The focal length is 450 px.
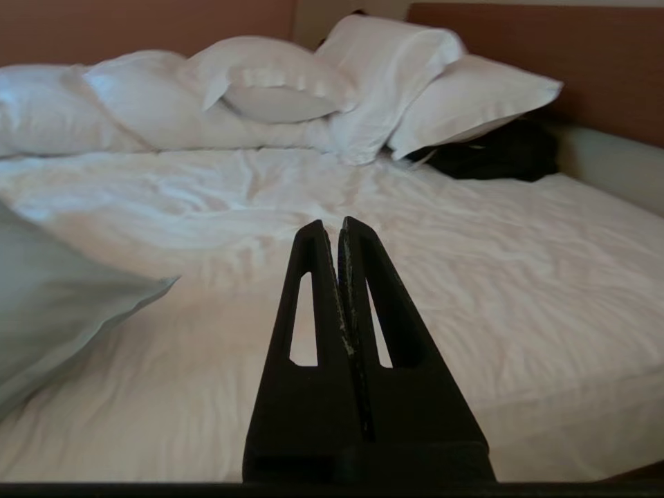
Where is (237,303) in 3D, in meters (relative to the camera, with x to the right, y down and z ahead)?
(-0.147, 0.084, 0.678)

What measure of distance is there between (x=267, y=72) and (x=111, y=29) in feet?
4.889

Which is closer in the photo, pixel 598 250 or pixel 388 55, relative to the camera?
pixel 598 250

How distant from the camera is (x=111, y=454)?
1.466ft

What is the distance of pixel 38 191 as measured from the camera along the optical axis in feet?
3.263

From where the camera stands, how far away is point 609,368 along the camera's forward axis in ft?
2.119

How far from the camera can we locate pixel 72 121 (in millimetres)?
1193

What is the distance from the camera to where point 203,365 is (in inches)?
21.80

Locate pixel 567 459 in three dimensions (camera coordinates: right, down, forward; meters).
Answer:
(0.325, 0.292, 0.636)

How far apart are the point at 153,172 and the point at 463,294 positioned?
2.802 feet

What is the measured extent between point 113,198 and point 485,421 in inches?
34.48

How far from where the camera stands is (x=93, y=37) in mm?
2185

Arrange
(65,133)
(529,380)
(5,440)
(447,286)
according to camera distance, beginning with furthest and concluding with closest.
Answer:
(65,133), (447,286), (529,380), (5,440)

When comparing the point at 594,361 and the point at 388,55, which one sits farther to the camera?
the point at 388,55

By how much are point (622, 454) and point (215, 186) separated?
37.26 inches

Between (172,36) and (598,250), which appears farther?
(172,36)

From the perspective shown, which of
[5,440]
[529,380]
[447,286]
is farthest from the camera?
[447,286]

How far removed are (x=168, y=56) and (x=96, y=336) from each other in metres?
1.346

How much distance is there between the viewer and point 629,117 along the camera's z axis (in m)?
1.228

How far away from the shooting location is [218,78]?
1.207 m

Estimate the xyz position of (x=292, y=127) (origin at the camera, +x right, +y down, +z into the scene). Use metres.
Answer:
(-0.128, -0.375, 1.381)

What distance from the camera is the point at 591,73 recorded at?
4.304ft

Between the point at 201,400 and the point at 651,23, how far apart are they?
4.464ft
